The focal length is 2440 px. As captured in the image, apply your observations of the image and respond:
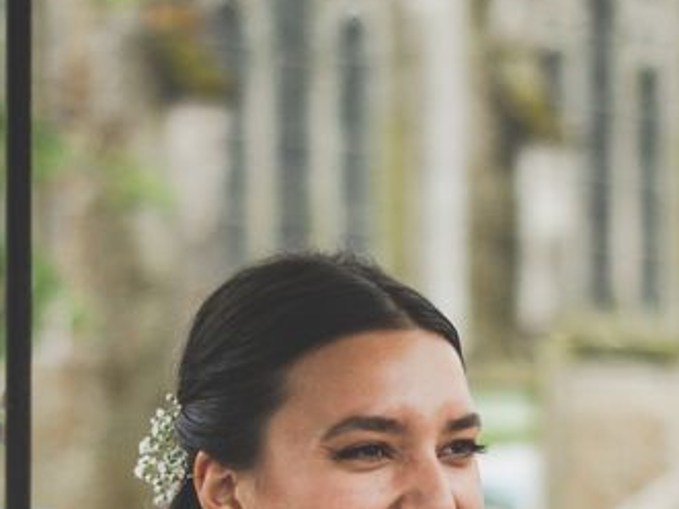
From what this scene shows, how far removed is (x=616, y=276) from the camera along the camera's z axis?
2826 centimetres

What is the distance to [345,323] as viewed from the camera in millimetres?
3281

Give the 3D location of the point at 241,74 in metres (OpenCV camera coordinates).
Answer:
(-1.00, -1.82, 24.81)

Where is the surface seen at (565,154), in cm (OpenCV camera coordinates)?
(251, -111, 2709)

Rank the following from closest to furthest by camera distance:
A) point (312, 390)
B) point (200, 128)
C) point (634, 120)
point (312, 390)
point (200, 128)
point (634, 120)

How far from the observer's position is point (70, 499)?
2338cm

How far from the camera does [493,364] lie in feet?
88.2

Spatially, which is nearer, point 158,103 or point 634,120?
point 158,103

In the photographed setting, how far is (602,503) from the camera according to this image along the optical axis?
1111 inches

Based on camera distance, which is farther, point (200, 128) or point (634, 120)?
point (634, 120)

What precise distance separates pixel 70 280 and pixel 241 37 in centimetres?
323

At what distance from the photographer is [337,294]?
332 centimetres

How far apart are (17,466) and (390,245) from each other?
23438 mm

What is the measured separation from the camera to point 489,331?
88.6 feet

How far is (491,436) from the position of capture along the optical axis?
2655 cm

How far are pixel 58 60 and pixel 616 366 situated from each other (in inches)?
311

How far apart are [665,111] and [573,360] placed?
369 cm

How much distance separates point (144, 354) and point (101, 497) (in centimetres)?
149

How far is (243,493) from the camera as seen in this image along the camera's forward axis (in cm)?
331

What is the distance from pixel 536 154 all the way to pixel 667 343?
10.6 ft

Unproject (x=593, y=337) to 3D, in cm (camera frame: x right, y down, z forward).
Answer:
(288, 94, 2760)

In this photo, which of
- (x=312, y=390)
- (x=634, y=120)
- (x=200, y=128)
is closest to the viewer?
(x=312, y=390)
